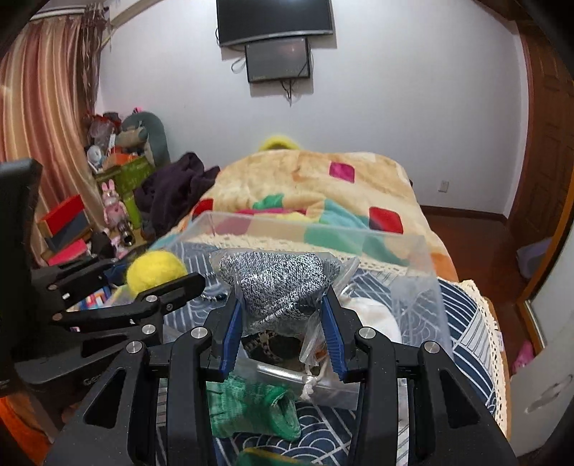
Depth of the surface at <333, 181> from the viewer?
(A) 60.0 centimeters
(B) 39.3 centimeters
A
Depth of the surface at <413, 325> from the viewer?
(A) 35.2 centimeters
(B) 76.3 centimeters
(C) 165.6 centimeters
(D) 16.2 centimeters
D
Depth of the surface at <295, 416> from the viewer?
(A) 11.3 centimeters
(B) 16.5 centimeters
A
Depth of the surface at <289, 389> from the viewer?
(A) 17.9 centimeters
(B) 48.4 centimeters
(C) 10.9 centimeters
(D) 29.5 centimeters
C
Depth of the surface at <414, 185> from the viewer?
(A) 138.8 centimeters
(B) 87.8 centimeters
A
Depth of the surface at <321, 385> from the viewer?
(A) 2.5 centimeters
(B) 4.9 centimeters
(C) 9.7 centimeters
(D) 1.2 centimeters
C
